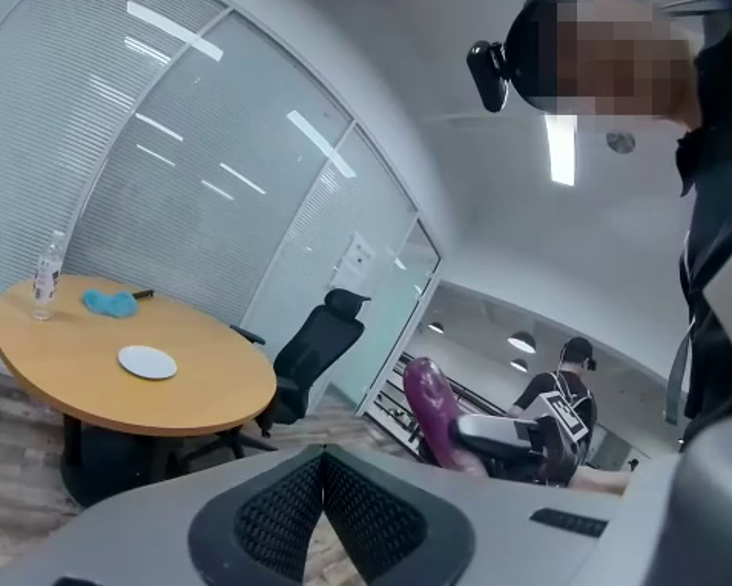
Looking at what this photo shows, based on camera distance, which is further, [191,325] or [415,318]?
[415,318]

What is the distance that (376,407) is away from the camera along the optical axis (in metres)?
3.184

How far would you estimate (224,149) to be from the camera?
1.039 m

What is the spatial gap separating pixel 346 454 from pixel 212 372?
0.687 m

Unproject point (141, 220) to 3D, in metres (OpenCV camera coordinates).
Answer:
(-1.075, -0.416, 0.816)

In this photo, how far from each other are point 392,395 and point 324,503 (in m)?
3.781

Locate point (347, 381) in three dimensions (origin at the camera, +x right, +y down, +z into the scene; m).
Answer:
(-0.197, 1.035, 2.580)

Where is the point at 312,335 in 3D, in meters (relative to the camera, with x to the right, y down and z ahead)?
(-0.319, 0.252, 1.340)

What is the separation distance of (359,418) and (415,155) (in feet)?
10.232

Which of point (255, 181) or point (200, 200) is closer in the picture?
point (200, 200)

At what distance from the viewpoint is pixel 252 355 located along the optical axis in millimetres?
893

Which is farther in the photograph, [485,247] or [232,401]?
[485,247]

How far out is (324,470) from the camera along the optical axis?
0.285ft

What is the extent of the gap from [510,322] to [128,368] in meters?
5.337

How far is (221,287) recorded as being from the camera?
1.225 meters

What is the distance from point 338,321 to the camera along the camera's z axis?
1.290m

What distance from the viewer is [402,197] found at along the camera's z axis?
88.80 inches

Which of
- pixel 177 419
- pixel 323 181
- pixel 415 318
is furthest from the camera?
pixel 415 318

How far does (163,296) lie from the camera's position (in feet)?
3.024

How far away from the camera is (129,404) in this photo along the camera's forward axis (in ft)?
0.874

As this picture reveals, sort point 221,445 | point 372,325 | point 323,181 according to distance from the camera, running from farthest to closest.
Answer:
point 372,325 → point 323,181 → point 221,445

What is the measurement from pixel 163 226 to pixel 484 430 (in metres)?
1.426

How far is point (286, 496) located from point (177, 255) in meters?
1.374
